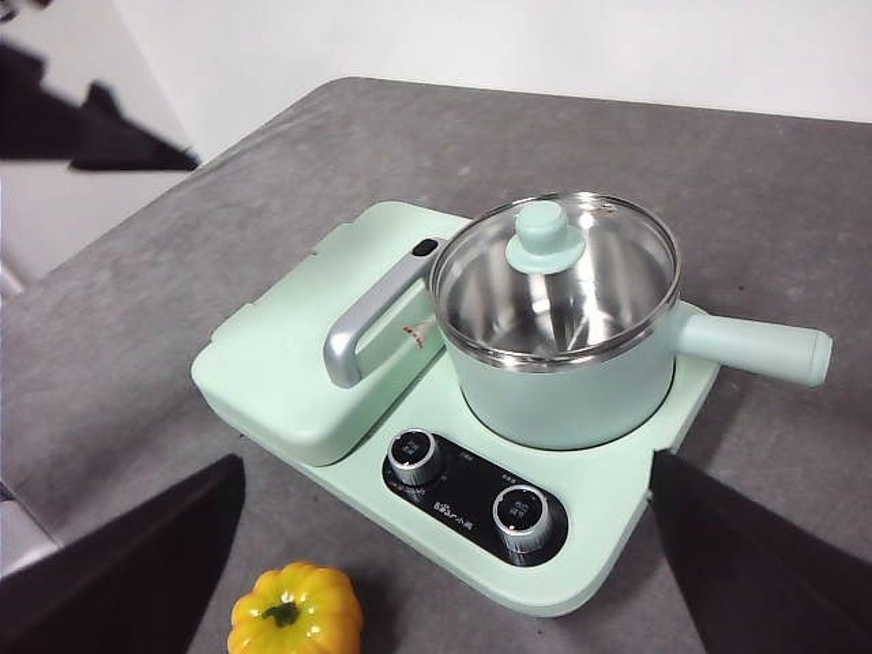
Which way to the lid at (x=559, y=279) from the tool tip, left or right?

Right.

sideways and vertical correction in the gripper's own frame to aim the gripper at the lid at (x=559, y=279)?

Right by 7.2 cm / down by 4.5 cm.

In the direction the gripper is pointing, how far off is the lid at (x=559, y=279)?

Roughly 27.7 cm.

